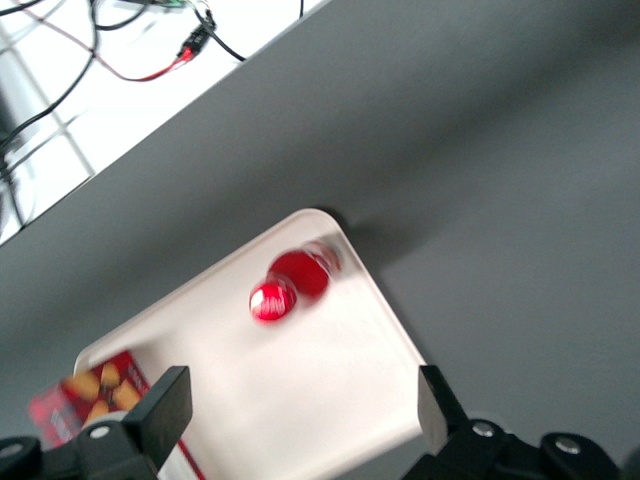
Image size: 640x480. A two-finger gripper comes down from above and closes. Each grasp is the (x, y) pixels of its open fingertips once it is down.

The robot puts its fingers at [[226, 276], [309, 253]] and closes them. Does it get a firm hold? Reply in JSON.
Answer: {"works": false, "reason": "slips"}

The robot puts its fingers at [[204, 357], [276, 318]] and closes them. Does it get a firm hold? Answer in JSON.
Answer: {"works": false, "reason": "finger_hits_object"}

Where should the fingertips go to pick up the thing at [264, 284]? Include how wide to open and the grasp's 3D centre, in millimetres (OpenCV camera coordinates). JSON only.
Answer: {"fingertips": [[269, 245], [316, 330]], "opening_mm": 76, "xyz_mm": [-25, 37, 303]}

